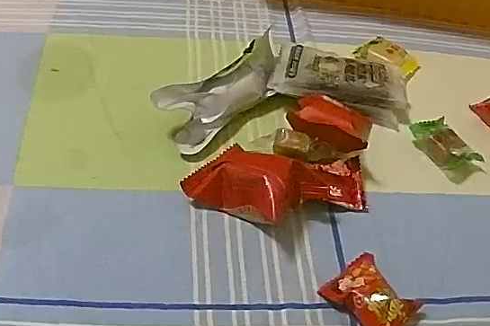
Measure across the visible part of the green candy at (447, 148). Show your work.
Actual size ≈ 4.0 cm
Opposite edges: (419, 121), (466, 166)
Apparent size = √((466 − 419)² + (166 − 121)²) = 65 px
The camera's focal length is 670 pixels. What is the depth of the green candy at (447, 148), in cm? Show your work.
Depth = focal length × actual size ÷ apparent size = 670 × 4.0 ÷ 65 = 41.2 cm
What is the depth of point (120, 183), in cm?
35.9
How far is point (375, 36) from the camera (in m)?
0.49
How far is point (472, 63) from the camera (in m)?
0.49
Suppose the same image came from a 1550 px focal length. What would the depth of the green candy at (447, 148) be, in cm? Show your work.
Depth = focal length × actual size ÷ apparent size = 1550 × 4.0 ÷ 65 = 95.4 cm
